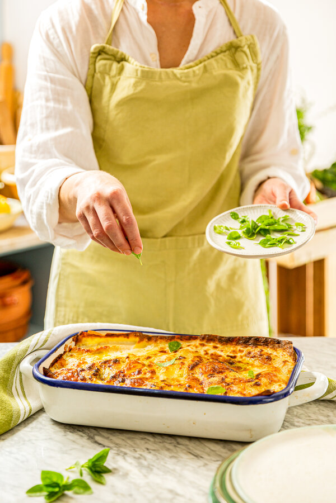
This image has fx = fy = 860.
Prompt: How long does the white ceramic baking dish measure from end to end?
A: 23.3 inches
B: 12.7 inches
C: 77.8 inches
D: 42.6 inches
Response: B

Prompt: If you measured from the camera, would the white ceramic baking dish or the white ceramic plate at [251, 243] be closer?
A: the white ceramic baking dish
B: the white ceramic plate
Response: A

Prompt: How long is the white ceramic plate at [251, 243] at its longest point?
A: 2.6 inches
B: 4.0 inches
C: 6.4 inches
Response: C

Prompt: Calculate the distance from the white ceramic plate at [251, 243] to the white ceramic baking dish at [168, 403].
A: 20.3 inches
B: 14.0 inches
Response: B

